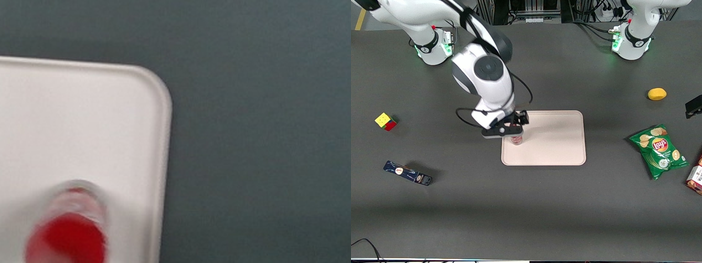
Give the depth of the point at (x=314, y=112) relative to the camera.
41.8 centimetres
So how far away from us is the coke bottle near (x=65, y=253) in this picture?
24.7 centimetres
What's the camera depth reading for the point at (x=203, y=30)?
39.7 centimetres
